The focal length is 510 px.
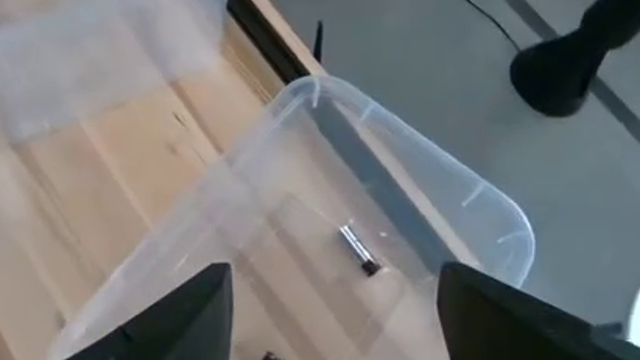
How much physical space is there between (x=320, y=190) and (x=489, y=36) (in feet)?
5.02

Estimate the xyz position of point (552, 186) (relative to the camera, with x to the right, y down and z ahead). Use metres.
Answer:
(0.716, 0.020, 1.599)

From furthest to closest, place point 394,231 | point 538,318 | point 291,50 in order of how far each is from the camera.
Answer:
1. point 291,50
2. point 394,231
3. point 538,318

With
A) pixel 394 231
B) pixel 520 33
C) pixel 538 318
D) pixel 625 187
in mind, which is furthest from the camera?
pixel 520 33

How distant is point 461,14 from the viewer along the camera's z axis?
71.03 inches

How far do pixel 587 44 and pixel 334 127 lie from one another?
1.34 m

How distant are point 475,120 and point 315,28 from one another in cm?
59.1

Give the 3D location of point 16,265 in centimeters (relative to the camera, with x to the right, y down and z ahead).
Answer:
(-24.4, 6.9, 38.9)

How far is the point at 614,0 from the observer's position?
4.560 feet

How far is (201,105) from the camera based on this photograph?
0.48 m

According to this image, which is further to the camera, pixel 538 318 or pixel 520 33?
pixel 520 33

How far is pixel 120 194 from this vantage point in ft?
1.41

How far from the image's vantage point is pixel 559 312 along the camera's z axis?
0.08 metres

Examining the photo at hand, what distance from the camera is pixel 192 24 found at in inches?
16.49

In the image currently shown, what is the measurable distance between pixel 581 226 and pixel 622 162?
0.30m

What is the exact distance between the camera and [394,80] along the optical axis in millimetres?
1637

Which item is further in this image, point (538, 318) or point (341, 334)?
point (341, 334)

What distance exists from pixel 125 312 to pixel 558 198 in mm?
1562

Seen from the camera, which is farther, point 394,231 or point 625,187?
point 625,187

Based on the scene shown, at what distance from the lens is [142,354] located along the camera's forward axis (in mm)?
64

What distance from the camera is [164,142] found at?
18.00 inches

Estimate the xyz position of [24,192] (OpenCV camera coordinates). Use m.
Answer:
(-0.251, 0.010, 0.413)

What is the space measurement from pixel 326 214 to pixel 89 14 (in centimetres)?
24.9
